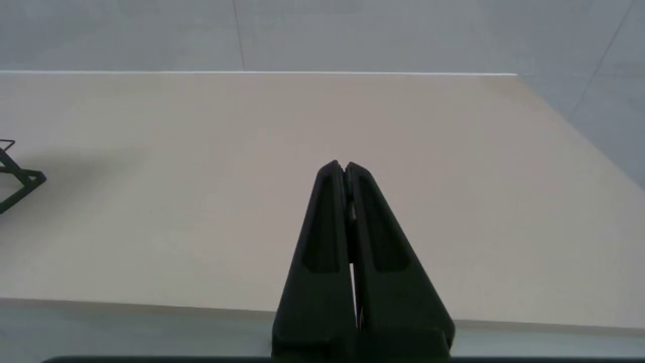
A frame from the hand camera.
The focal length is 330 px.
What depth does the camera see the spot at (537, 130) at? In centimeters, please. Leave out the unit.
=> 54.6
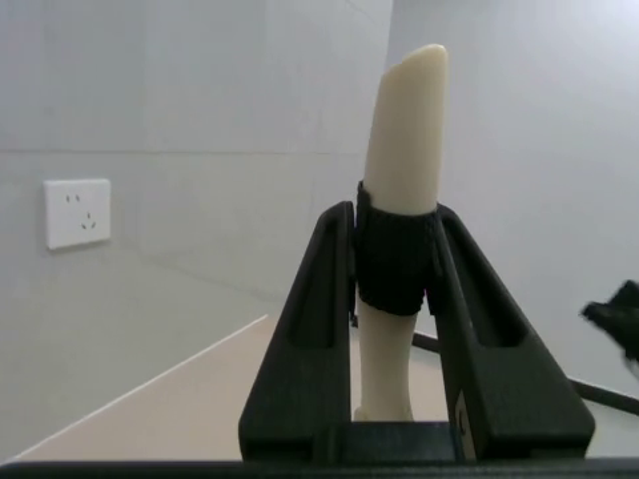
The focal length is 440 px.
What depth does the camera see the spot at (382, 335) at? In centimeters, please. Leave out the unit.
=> 11.9
